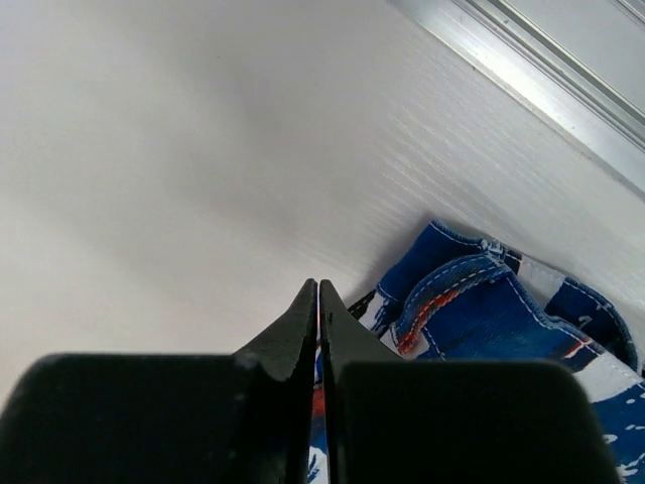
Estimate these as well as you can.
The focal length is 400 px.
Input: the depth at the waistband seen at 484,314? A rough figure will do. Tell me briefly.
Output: The camera is 0.15 metres from the waistband seen at 484,314.
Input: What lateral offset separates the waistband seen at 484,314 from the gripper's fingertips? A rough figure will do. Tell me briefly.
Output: Roughly 0.06 metres to the right.
